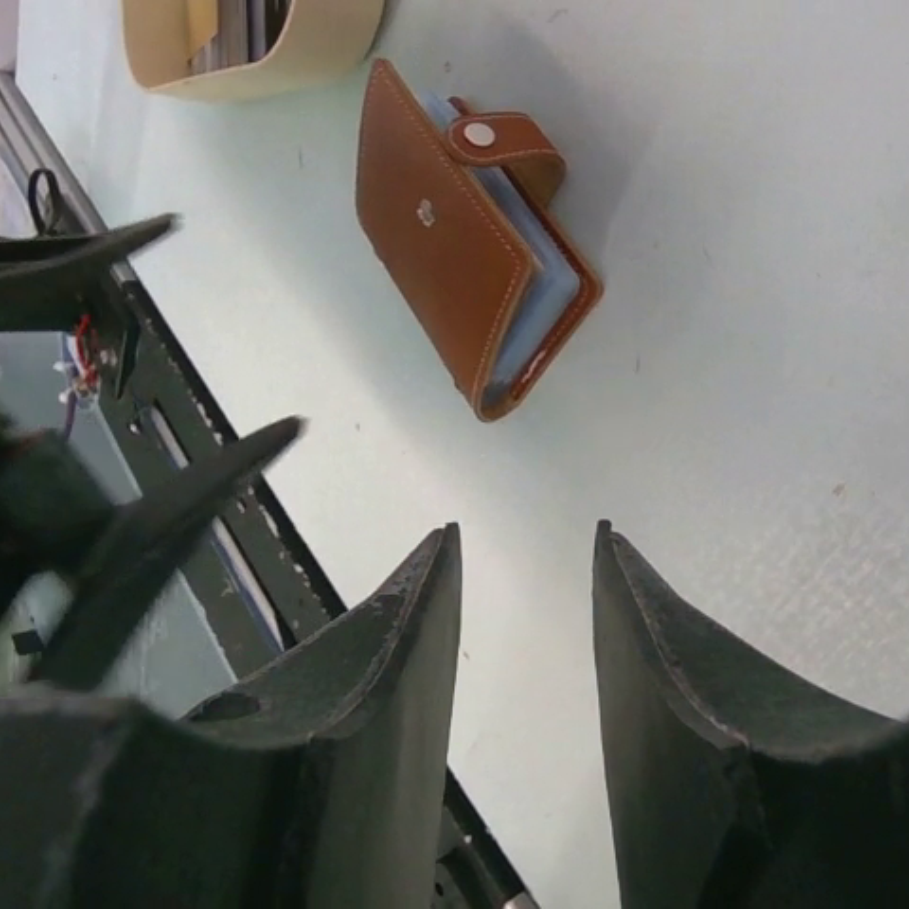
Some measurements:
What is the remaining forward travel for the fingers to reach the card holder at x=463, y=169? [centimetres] roughly 14.6 cm
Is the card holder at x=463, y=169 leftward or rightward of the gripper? left
